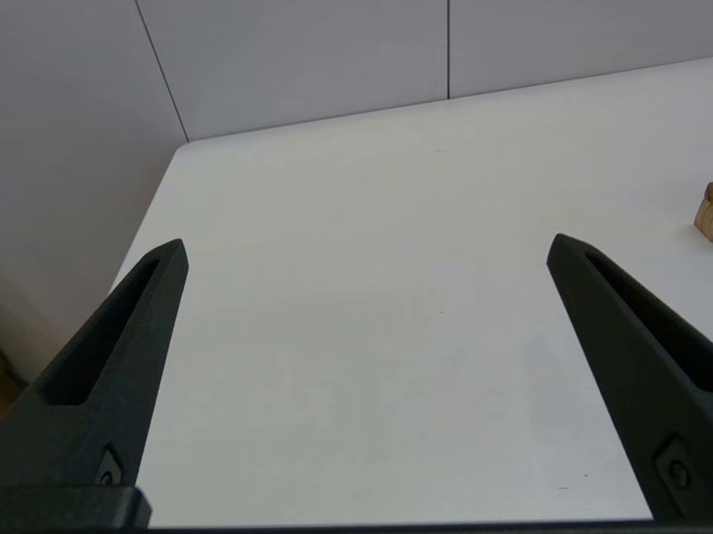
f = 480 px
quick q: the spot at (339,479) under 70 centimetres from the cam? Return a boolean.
true
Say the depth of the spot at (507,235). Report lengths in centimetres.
46.0 centimetres
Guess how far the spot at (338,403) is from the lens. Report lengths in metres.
0.340 metres
